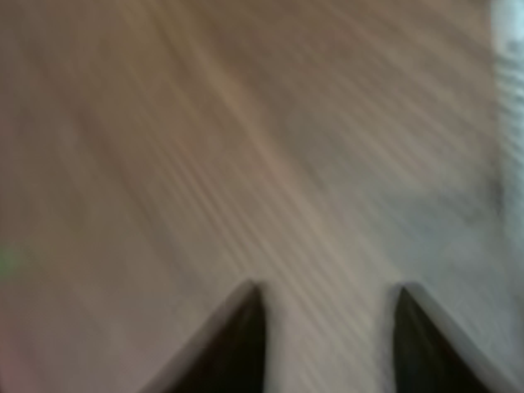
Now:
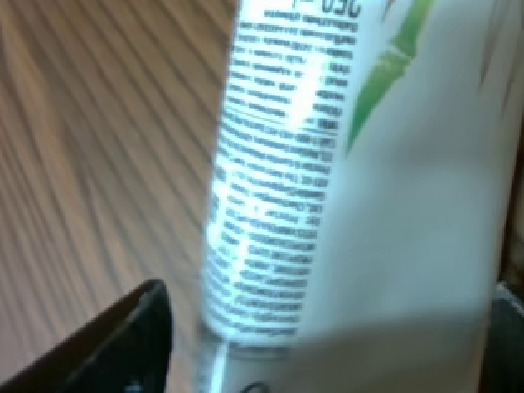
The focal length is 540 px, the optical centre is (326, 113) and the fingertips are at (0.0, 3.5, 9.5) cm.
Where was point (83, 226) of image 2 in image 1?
[327, 224]
